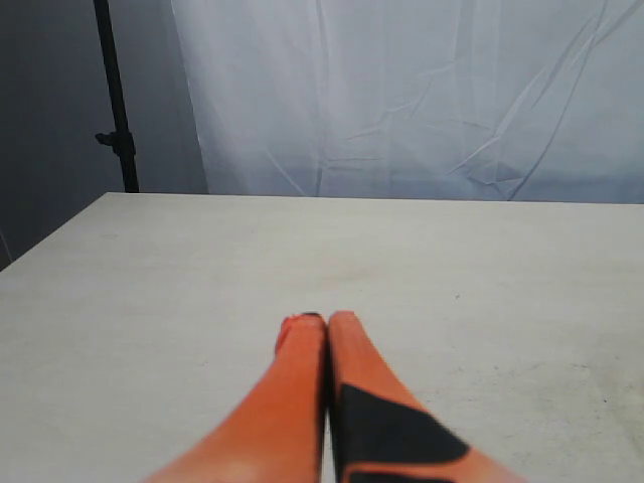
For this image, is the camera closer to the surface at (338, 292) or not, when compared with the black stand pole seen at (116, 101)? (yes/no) Yes
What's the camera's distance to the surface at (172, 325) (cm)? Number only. 44.7
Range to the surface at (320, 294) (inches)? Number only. 19.1
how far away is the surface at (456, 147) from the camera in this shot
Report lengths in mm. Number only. 725
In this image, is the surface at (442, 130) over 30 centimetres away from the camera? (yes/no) Yes
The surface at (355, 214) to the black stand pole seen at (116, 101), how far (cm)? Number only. 38.9
